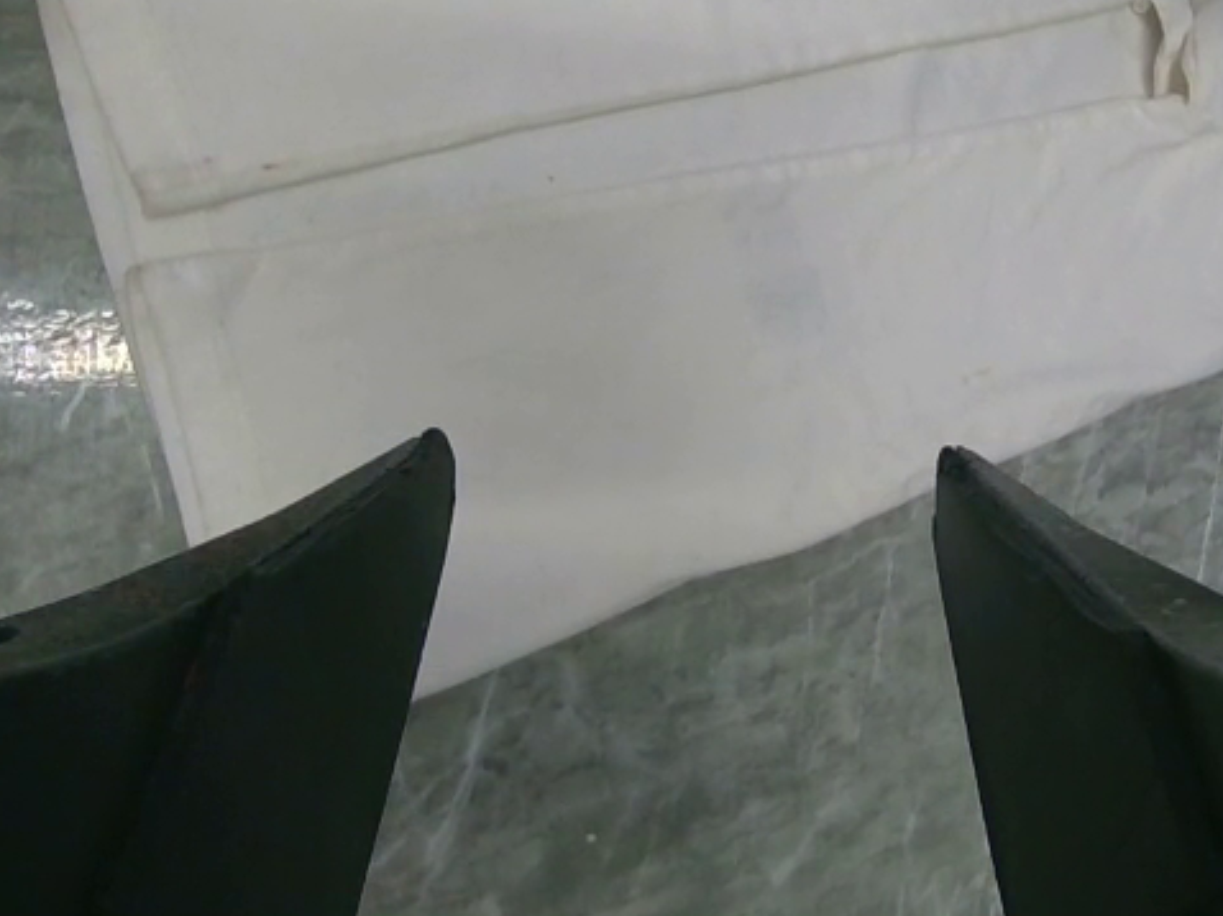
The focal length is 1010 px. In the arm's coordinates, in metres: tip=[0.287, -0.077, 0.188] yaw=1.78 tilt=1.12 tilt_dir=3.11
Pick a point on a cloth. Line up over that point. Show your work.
Cloth: at (710, 172)
Spot straight below the gripper: (466, 497)
Gap right in the image ≈ 0.077 m
Gap up in the image ≈ 0.114 m
Image right, in the arm's axes = (cos(yaw), sin(yaw)) = (cos(1.78), sin(1.78)) = (-0.208, 0.978)
Image up, in the arm's axes = (-sin(yaw), cos(yaw)) = (-0.978, -0.208)
Move = gap right · image right + gap up · image up = 0.077 · (-0.208, 0.978) + 0.114 · (-0.978, -0.208) = (-0.128, 0.052) m
New position = tip + move = (0.287, -0.077) + (-0.128, 0.052) = (0.159, -0.025) m
Length of the move = √((-0.128)² + 0.052²) = 0.138 m
Already lined up (within 0.02 m)? 0.138 ≥ 0.02, so no
